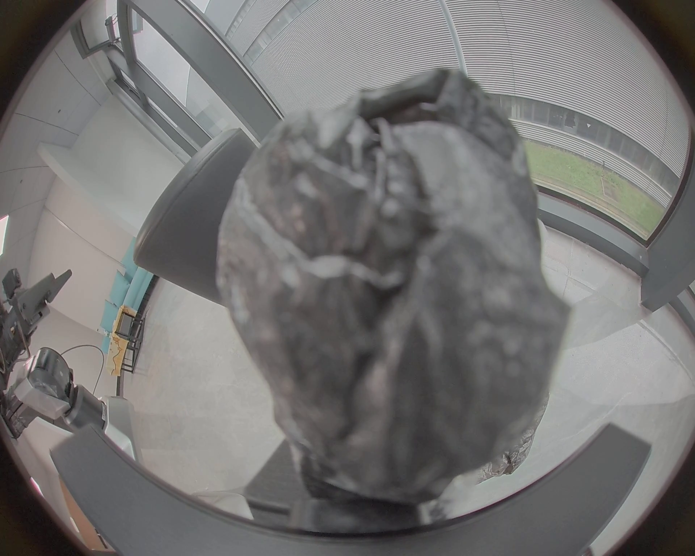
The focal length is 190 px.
camera-to-spot at pixel column 238, row 147 distance: 223 millimeters
depth order the spot at pixel column 208, row 321 vs the spot at pixel column 223, row 180 - farther: the spot at pixel column 208, row 321
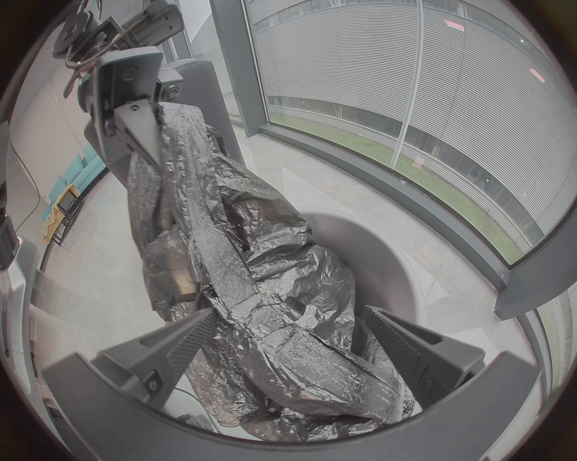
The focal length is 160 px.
camera-to-spot at pixel column 333, row 143 distance: 614 millimeters
depth order the spot at pixel column 424, row 202 vs the spot at pixel column 301, row 121 - farther: the spot at pixel column 301, row 121
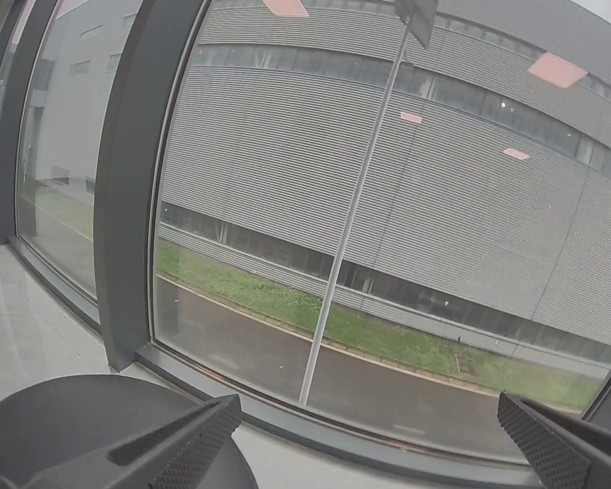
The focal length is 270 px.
camera-to-spot at pixel column 414, row 57 distance: 478 millimeters
depth order the spot at pixel column 182, row 88 vs the spot at pixel column 478, row 106 - farther: the spot at pixel column 182, row 88
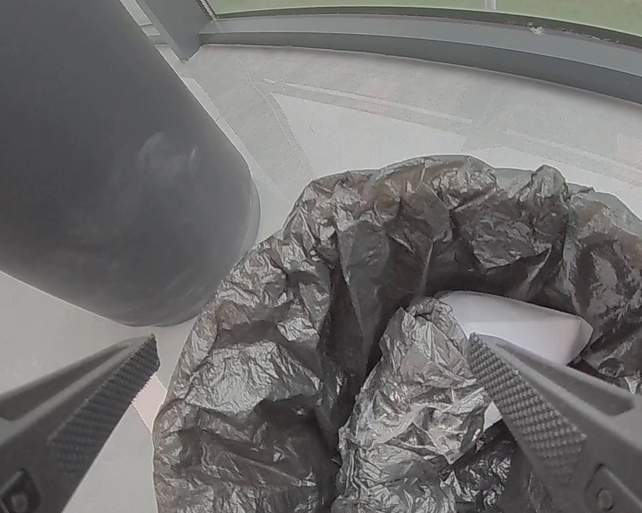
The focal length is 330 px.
camera-to-spot at pixel column 138, row 274 distance: 322 millimeters
depth order the spot at pixel column 195, row 362 vs the spot at pixel column 352, row 34 - farther: the spot at pixel column 352, row 34
